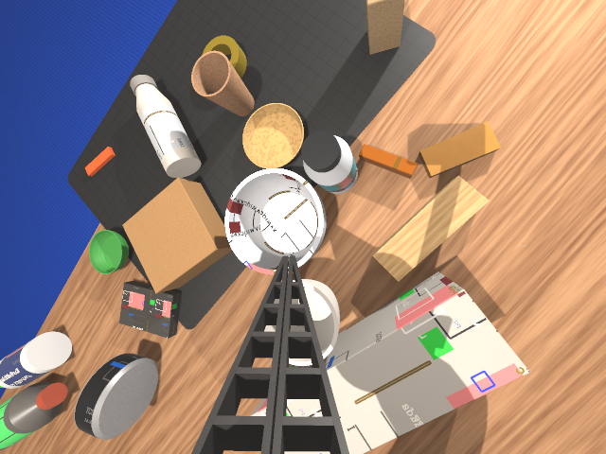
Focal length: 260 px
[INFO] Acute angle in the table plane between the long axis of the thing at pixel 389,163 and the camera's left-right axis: 25°
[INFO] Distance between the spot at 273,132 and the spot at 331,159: 14 cm
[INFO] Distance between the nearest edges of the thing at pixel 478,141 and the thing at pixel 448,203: 1 cm
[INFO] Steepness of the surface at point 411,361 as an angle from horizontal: 0°
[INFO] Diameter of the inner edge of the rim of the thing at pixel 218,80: 4 cm
